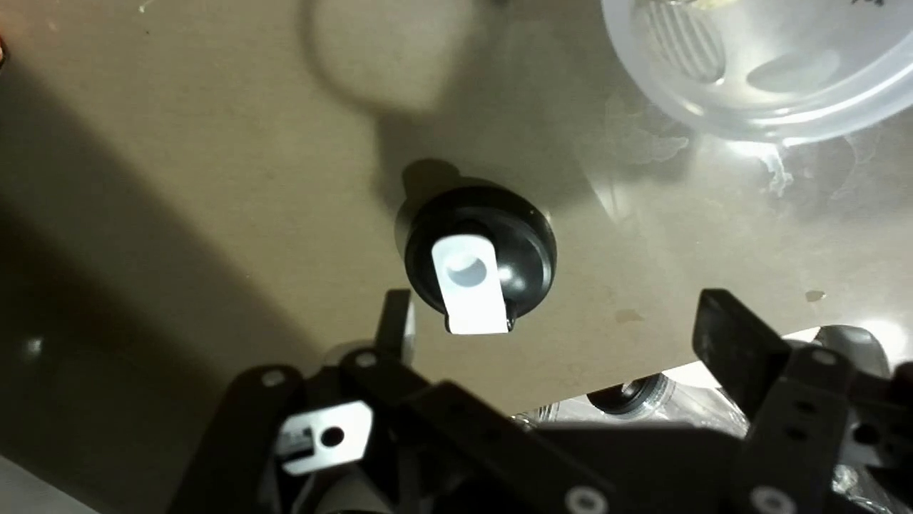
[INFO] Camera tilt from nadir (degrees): 38
